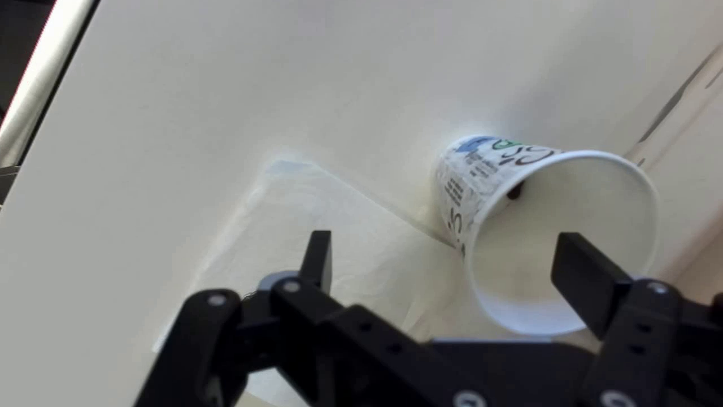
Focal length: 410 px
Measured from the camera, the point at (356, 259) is 11.7 inches away.
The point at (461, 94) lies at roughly 10.5 inches from the camera.
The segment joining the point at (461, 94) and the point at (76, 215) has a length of 10.2 inches.
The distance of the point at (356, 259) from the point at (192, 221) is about 4.5 inches.
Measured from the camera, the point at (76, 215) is 10.5 inches away.
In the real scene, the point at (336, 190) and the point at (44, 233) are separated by 7.5 inches, point to point.
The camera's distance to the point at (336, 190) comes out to 11.0 inches.
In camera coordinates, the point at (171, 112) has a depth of 9.9 inches.
